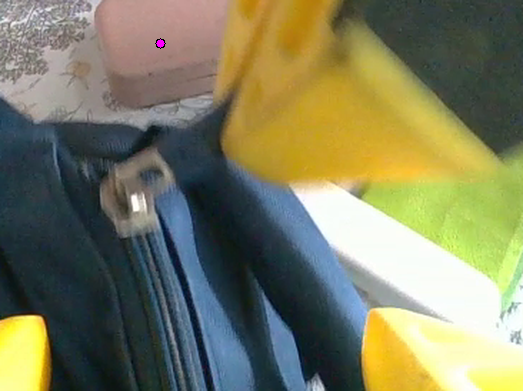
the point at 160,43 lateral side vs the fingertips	Left.
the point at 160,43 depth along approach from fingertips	23.0 cm.
